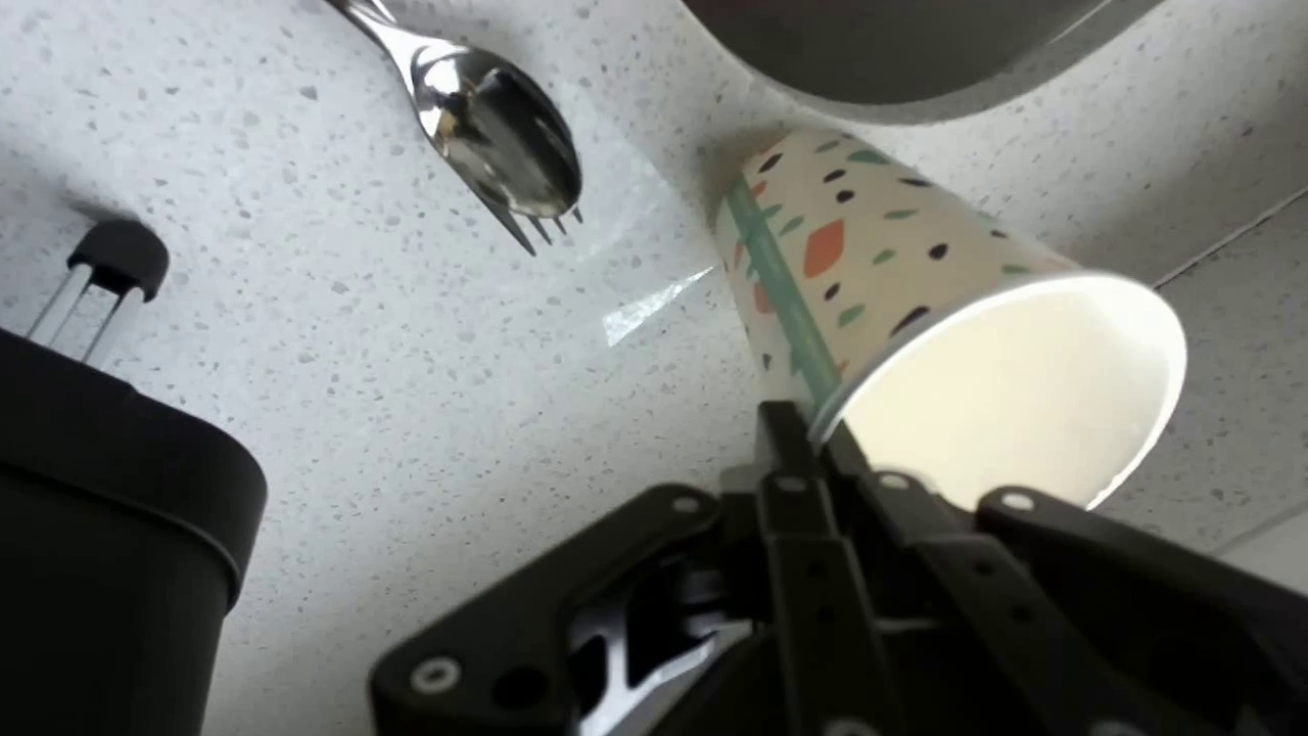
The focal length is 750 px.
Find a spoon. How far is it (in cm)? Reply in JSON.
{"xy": [511, 134], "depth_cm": 18.6}
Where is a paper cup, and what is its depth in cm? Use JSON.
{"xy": [869, 235], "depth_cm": 16.4}
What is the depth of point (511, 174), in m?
0.19
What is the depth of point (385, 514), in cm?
30.1
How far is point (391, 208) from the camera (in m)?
0.22
